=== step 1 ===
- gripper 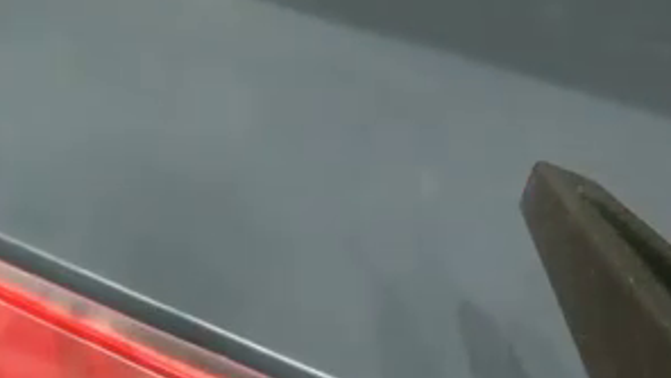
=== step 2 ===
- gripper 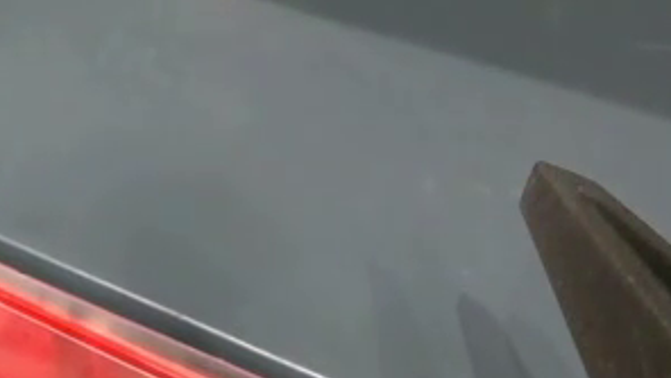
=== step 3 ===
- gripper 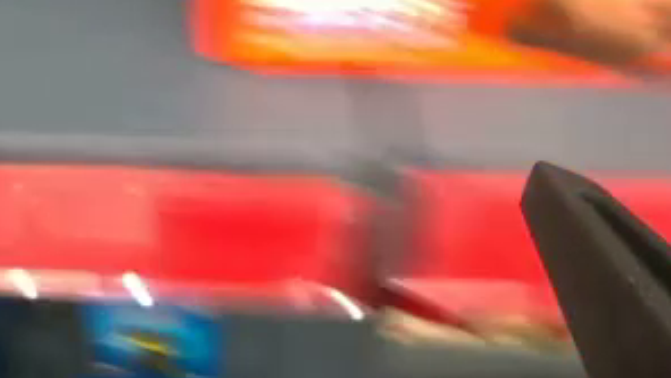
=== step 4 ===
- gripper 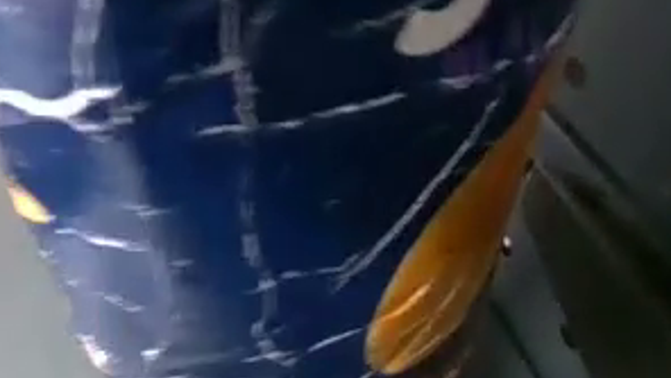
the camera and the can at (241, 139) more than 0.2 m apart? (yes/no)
No
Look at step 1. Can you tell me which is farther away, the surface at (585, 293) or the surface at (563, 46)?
My answer is the surface at (563, 46).
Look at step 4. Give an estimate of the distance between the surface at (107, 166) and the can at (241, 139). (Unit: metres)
Looks like 0.012 m.
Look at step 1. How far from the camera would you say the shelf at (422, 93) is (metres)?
Around 0.261 m.
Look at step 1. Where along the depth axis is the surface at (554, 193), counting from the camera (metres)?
The depth is 0.122 m.
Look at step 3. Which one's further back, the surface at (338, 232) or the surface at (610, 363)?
The surface at (338, 232) is further away.
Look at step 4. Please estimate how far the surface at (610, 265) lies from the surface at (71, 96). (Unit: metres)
It's about 0.077 m.
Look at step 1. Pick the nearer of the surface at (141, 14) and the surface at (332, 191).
The surface at (332, 191) is nearer.
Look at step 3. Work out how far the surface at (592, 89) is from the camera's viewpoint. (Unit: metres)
It's about 0.272 m away.
